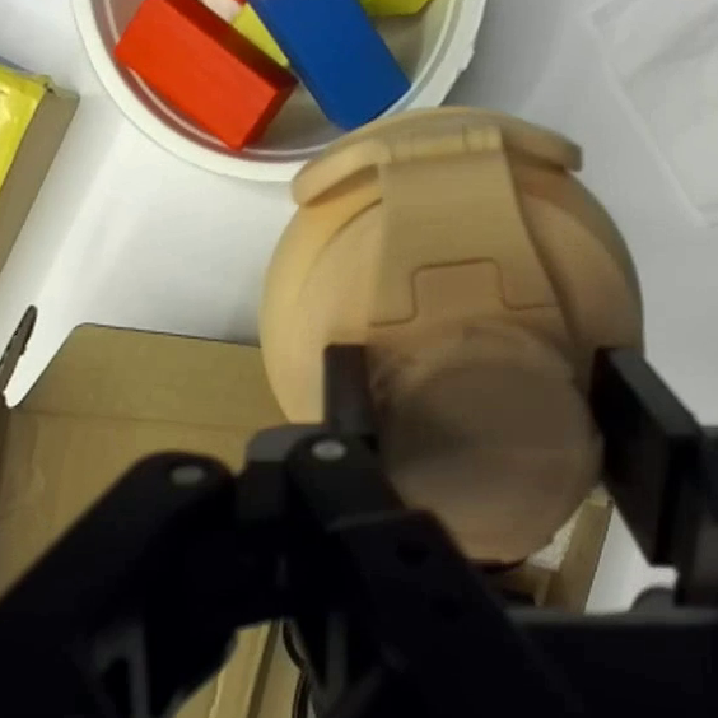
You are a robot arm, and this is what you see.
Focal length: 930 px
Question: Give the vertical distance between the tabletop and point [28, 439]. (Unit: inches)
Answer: 3.8 inches

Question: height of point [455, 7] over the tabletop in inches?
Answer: 1.7 inches

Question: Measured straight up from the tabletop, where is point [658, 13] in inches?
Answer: 0.0 inches

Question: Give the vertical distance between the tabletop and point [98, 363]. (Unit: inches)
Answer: 3.8 inches

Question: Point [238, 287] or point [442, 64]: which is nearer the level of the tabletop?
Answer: Point [238, 287]

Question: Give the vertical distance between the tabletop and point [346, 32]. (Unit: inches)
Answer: 2.4 inches

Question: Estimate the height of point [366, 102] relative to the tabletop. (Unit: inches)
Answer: 2.1 inches

